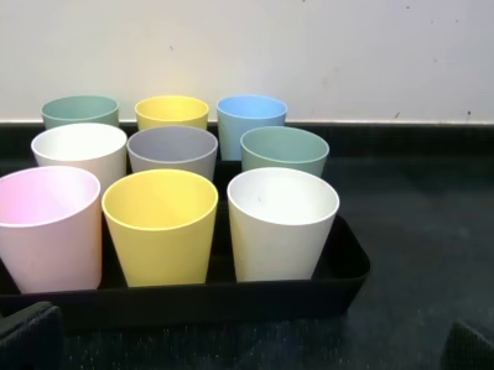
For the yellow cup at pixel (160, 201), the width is 6.3 centimetres.
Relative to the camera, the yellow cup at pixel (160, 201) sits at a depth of 29.7 centimetres.
